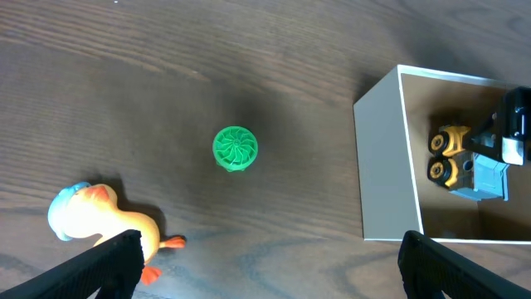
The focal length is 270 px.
Which of the yellow duck toy at pixel x=85, y=214 and the box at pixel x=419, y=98 has the smaller distance to the fingertips? That's the yellow duck toy.
How far forward until the jaws are level with the green round toy at pixel x=235, y=145? A rough figure will do. About 8 inches along the axis.
